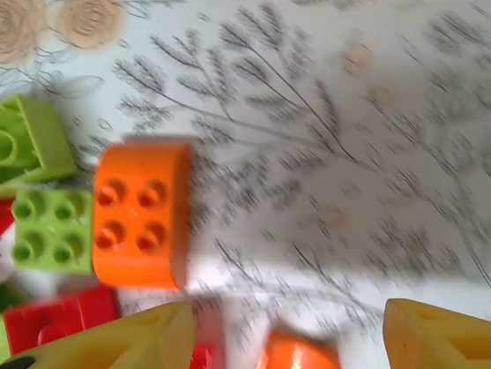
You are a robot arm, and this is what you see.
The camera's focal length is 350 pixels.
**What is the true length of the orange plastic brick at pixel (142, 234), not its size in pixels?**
57 millimetres

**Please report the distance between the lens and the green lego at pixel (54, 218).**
130 millimetres

